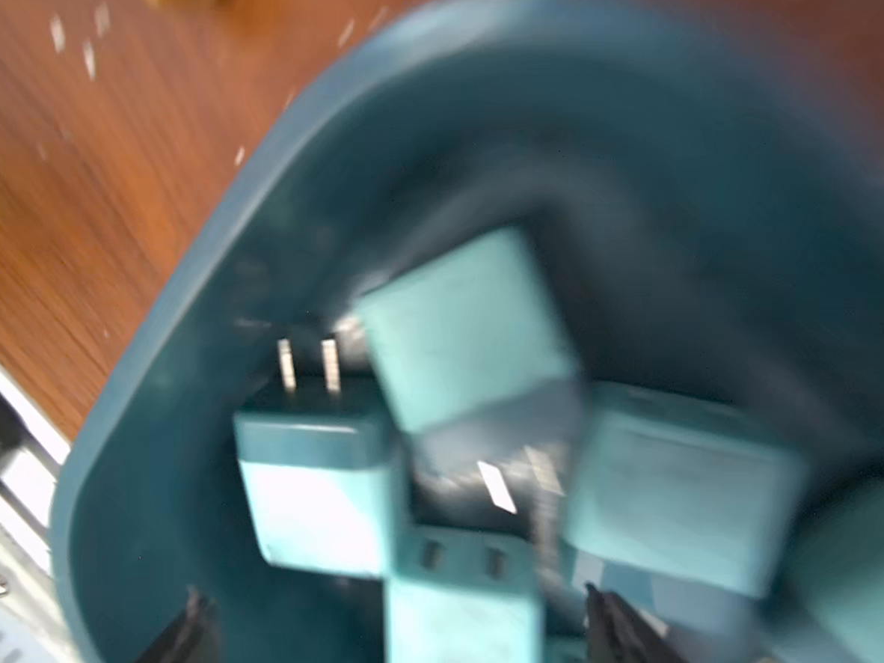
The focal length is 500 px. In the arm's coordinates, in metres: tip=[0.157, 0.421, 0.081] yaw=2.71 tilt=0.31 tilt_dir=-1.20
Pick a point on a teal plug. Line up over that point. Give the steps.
Teal plug: at (317, 447)
Spot straight below the gripper: (425, 483)
Error right in the image ≈ -0.023 m
Error up in the image ≈ 0.019 m
Image right, in the arm's axes = (cos(yaw), sin(yaw)) = (cos(2.71), sin(2.71)) = (-0.908, 0.418)
Image up, in the arm's axes = (-sin(yaw), cos(yaw)) = (-0.418, -0.908)
Move = error right * image right + error up * image up = -0.023 * (-0.908, 0.418) + 0.019 * (-0.418, -0.908) = (0.013, -0.027) m
New position = tip + move = (0.157, 0.421) + (0.013, -0.027) = (0.170, 0.394) m
Length of the move = sqrt(0.013^2 + (-0.027)^2) = 0.030 m
Lined up before moving (within 0.02 m)? 0.030 >= 0.02, so no
